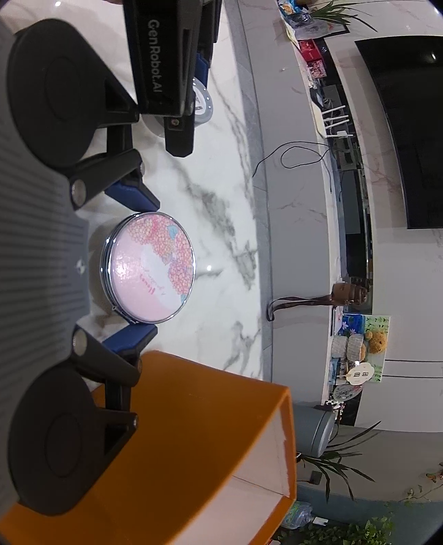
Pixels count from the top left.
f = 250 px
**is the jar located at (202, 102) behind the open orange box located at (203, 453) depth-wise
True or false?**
true

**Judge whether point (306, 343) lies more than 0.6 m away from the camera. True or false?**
true

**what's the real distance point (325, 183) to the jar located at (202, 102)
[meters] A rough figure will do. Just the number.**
1.12

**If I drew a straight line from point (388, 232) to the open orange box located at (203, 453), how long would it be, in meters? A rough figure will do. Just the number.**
1.37

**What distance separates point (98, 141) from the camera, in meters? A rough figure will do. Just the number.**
0.15

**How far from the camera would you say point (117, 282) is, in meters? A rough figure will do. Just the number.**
0.12

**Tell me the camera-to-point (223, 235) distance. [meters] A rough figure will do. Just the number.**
0.27

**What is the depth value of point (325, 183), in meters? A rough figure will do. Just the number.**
1.08

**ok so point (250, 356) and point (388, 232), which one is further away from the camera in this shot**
point (388, 232)

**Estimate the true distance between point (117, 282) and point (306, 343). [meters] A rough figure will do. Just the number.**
1.20

